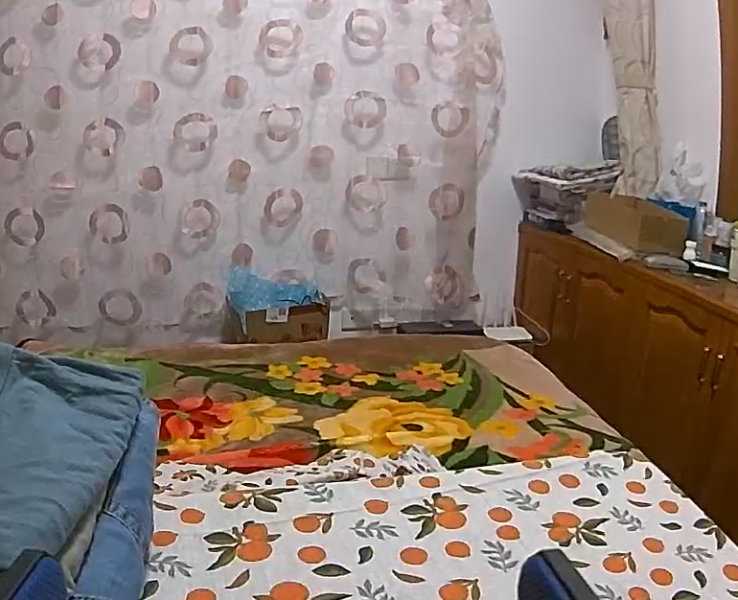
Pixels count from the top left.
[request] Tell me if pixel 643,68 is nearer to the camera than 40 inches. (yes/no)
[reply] No.
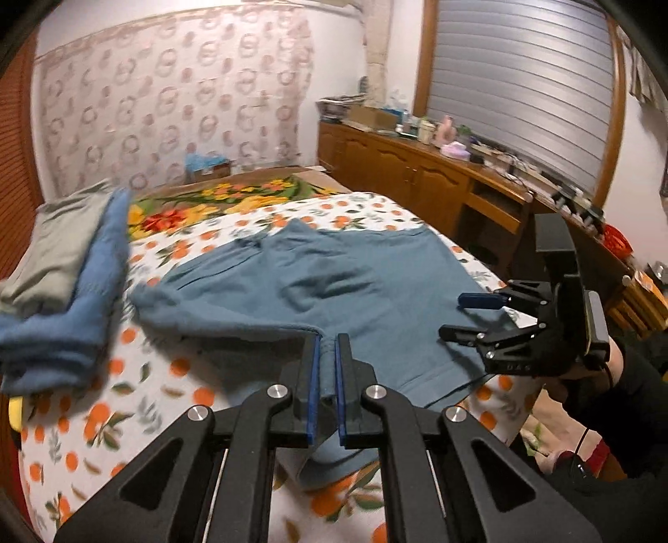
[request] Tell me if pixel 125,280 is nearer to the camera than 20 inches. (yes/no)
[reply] Yes.
